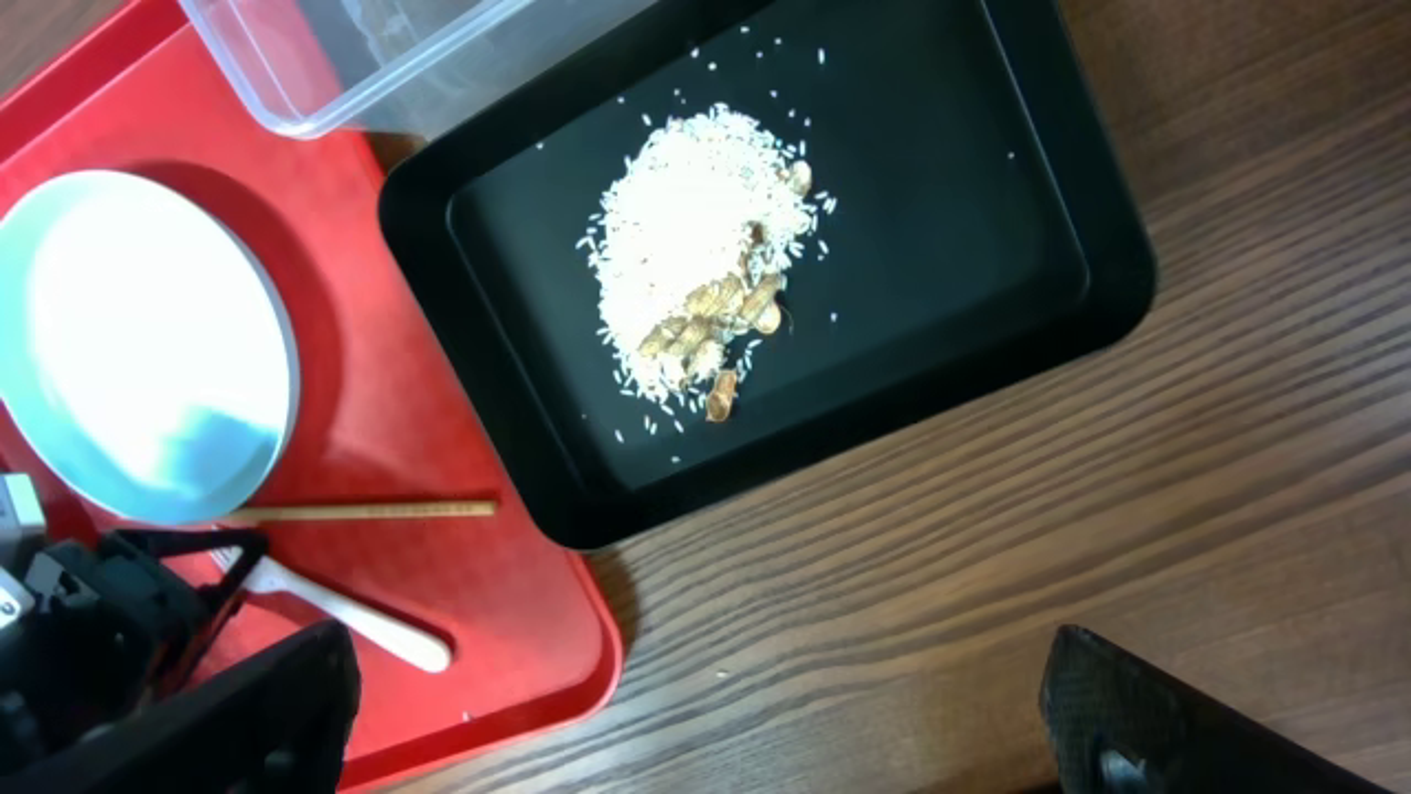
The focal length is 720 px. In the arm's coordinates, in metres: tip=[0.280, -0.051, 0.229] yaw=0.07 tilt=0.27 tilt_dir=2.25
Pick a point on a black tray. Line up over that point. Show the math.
Black tray: pixel (982, 279)
Spot straight below the gripper: (782, 366)
Error right in the picture ≈ 0.082 m
Error up in the picture ≈ 0.040 m
Picture right, in the arm's axes = (cos(yaw), sin(yaw)) = (cos(0.07), sin(0.07)) = (0.998, 0.070)
Picture up, in the arm's axes = (-sin(yaw), cos(yaw)) = (-0.070, 0.998)
Move = error right × picture right + error up × picture up = 0.082 × (0.998, 0.070) + 0.040 × (-0.070, 0.998) = (0.079, 0.046) m
Goal = tip + move = (0.280, -0.051) + (0.079, 0.046) = (0.359, -0.005) m
Length of the move = √(0.079² + 0.046²) = 0.091 m
Lined up already (within 0.02 m)? 0.091 ≥ 0.02, so no
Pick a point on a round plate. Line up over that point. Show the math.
Round plate: pixel (148, 373)
Spot straight below the gripper: (782, 366)
Error right in the picture ≈ -0.344 m
Error up in the picture ≈ -0.018 m
Picture right, in the arm's axes = (cos(yaw), sin(yaw)) = (cos(0.07), sin(0.07)) = (0.998, 0.070)
Picture up, in the arm's axes = (-sin(yaw), cos(yaw)) = (-0.070, 0.998)
Move = error right × picture right + error up × picture up = -0.344 × (0.998, 0.070) + (-0.018) × (-0.070, 0.998) = (-0.342, -0.042) m
Goal = tip + move = (0.280, -0.051) + (-0.342, -0.042) = (-0.062, -0.093) m
Length of the move = √((-0.342)² + (-0.042)²) = 0.345 m
Lined up already (within 0.02 m)? 0.345 ≥ 0.02, so no
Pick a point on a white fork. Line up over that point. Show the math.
White fork: pixel (408, 642)
Spot straight below the gripper: (782, 366)
Error right in the picture ≈ -0.199 m
Error up in the picture ≈ -0.161 m
Picture right, in the arm's axes = (cos(yaw), sin(yaw)) = (cos(0.07), sin(0.07)) = (0.998, 0.070)
Picture up, in the arm's axes = (-sin(yaw), cos(yaw)) = (-0.070, 0.998)
Move = error right × picture right + error up × picture up = -0.199 × (0.998, 0.070) + (-0.161) × (-0.070, 0.998) = (-0.187, -0.175) m
Goal = tip + move = (0.280, -0.051) + (-0.187, -0.175) = (0.093, -0.226) m
Length of the move = √((-0.187)² + (-0.175)²) = 0.256 m
Lined up already (within 0.02 m)? 0.256 ≥ 0.02, so no
